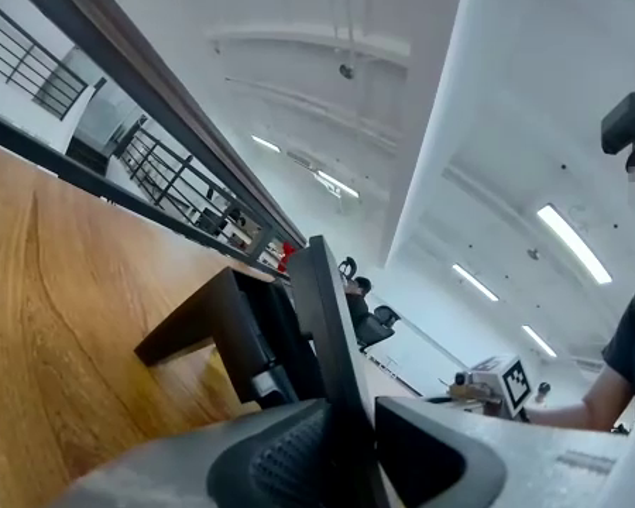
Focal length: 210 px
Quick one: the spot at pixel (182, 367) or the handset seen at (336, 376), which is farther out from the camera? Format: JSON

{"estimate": "spot at pixel (182, 367)"}

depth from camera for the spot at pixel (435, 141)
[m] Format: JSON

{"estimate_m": 1.74}

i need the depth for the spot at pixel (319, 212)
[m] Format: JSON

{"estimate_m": 5.95}

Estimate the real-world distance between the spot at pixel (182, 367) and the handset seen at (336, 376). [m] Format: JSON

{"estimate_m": 0.13}

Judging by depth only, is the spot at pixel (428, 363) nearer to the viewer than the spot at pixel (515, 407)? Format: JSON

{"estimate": false}

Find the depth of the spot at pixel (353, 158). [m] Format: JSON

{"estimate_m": 4.52}

